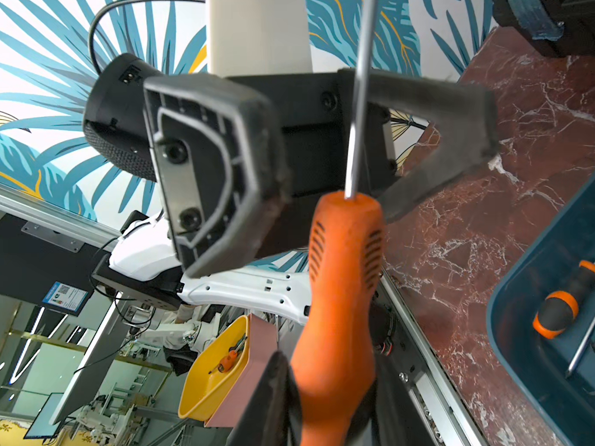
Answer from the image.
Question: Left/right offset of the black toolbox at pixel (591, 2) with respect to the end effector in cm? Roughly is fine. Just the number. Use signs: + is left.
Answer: -25

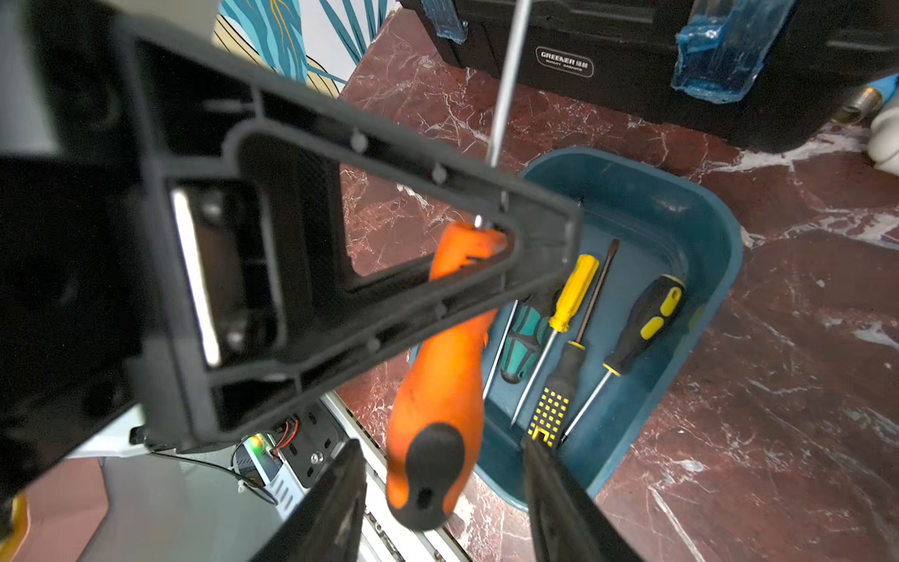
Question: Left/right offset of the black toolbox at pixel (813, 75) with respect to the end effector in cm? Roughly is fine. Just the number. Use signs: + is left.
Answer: -21

